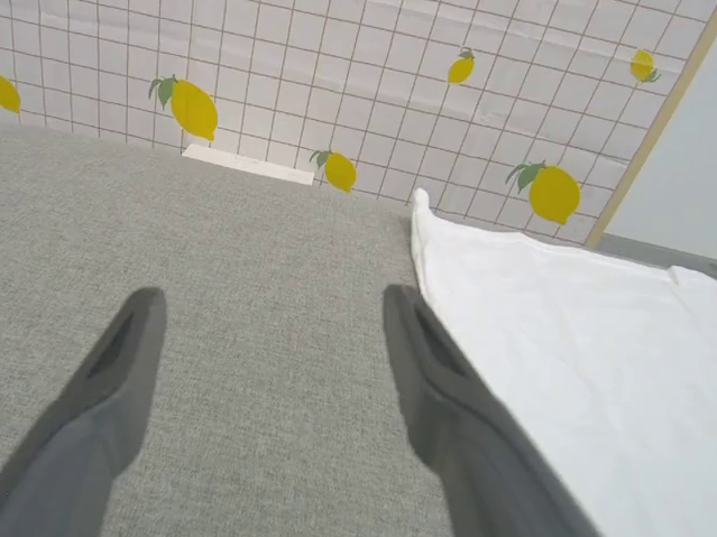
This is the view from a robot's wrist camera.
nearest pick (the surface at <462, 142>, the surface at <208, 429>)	The surface at <208, 429>
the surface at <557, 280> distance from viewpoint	14.6 in
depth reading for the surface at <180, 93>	33.6 in
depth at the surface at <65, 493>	2.5 in
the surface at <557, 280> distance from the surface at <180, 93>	27.4 in
